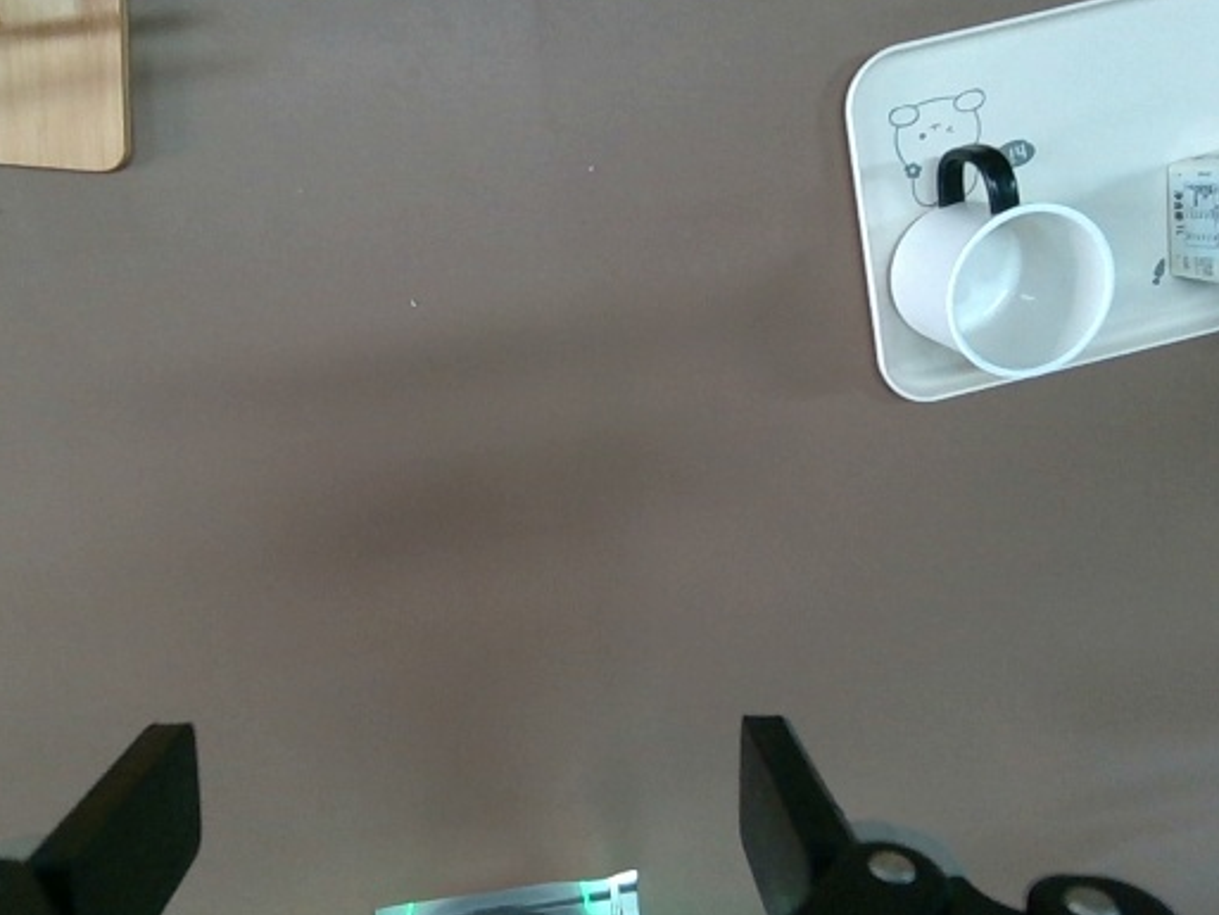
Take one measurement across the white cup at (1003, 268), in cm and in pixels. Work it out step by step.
Physical size: about 11.3 cm
Endpoints: (919, 219), (1100, 325)
Size in pixels = sqrt((1100 - 919)^2 + (325 - 219)^2) = 210 px
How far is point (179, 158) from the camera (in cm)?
52.3
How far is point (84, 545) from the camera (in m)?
0.578
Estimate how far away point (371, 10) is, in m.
0.511
